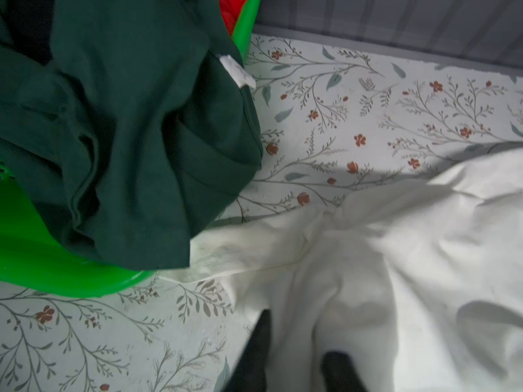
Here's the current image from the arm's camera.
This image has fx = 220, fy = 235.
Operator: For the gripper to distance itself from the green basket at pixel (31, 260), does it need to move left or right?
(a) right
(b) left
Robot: (a) right
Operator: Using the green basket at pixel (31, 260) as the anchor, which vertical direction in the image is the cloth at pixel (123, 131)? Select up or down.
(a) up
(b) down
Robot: (a) up
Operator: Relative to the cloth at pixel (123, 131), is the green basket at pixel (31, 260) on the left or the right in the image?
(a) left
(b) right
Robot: (a) left
